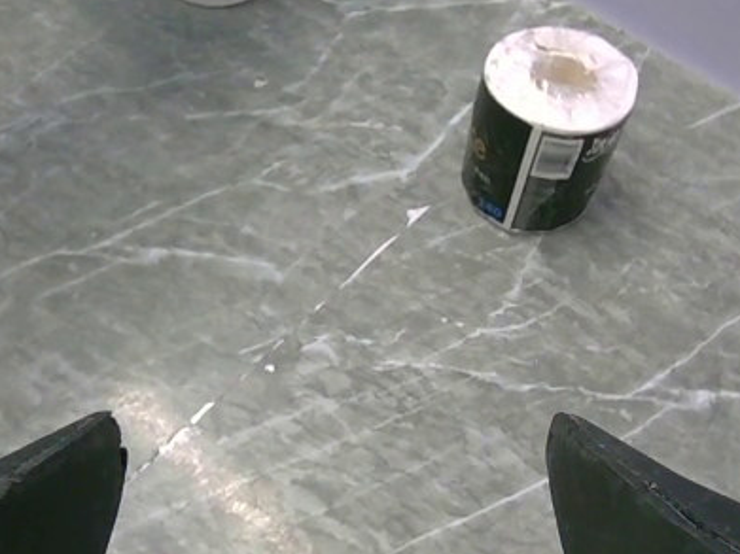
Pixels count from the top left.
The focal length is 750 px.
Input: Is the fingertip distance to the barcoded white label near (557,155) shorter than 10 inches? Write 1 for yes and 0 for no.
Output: 0
